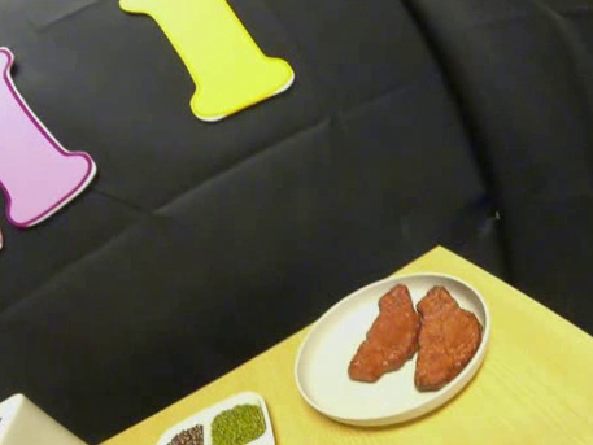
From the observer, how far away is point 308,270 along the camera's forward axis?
67.0 centimetres

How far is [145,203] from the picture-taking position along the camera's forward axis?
580mm

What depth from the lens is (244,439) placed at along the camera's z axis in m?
0.359

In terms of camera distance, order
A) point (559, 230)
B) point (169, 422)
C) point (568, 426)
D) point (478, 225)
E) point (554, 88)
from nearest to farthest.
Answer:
point (568, 426) < point (169, 422) < point (554, 88) < point (559, 230) < point (478, 225)

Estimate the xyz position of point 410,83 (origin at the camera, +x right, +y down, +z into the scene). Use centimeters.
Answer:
(20.2, -29.2, 70.1)

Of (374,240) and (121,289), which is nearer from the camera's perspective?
(121,289)

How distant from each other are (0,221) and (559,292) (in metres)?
1.015

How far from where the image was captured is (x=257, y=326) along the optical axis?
0.650m

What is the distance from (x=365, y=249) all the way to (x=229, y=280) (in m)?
0.236

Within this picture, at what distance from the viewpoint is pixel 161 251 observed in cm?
59.2

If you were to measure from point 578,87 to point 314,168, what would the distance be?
46.9 cm

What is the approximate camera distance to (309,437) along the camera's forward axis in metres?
0.337

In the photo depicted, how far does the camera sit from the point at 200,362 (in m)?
0.625

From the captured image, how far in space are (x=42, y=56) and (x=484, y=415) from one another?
746mm

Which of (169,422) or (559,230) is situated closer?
(169,422)

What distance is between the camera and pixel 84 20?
525 millimetres

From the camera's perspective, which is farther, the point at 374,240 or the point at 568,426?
the point at 374,240

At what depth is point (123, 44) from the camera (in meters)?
0.549

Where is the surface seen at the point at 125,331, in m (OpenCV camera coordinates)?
(-0.263, 0.180, 0.581)

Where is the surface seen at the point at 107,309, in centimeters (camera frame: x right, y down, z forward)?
(-28.5, 13.7, 57.0)

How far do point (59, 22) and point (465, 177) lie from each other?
2.523ft

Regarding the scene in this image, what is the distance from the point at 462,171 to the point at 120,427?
0.814 meters

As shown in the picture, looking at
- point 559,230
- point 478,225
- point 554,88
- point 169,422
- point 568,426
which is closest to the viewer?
point 568,426
